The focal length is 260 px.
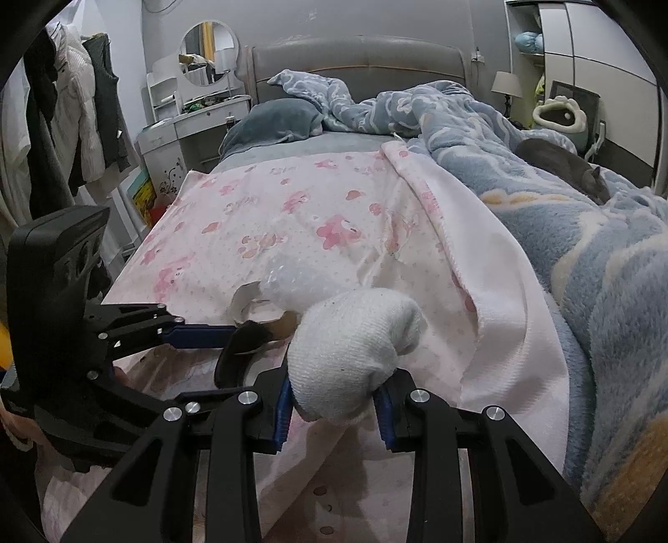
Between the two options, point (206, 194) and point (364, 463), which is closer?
point (364, 463)

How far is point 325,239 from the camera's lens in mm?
266

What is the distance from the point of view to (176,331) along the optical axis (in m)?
0.151

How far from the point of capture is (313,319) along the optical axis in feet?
0.324

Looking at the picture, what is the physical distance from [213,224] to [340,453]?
328 millimetres

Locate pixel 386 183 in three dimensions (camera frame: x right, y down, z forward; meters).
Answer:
(0.076, -0.140, 0.345)

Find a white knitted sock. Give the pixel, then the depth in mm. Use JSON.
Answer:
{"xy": [350, 355], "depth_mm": 80}

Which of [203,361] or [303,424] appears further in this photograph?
[203,361]

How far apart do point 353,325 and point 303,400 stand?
1.28 inches

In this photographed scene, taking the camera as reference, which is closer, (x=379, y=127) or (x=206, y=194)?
(x=206, y=194)

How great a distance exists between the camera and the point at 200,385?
14.9cm

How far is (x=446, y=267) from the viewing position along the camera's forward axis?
0.166 metres

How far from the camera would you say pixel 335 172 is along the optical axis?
43.7 centimetres

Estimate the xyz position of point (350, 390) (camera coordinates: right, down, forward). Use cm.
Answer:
(0.6, 3.7, 8.2)

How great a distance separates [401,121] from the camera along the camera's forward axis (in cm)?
62.8

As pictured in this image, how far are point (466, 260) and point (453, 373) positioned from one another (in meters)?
0.068

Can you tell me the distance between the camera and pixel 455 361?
140 millimetres

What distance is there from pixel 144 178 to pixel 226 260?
1.617 m
